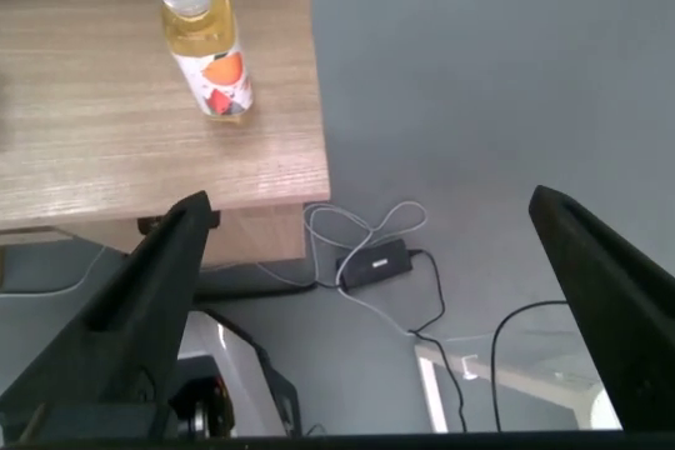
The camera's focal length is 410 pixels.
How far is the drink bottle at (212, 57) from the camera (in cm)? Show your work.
Actual size ≈ 5.6 cm
Edge pixels: (179, 65), (241, 51)
Size in pixels = √((241 - 179)² + (65 - 51)²) = 64 px
Distance from the camera = focal length · actual size / size in pixels = 410 · 5.6 / 64 = 35.9 cm
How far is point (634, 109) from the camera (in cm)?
143.5
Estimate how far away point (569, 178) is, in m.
1.342
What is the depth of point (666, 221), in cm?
133.1
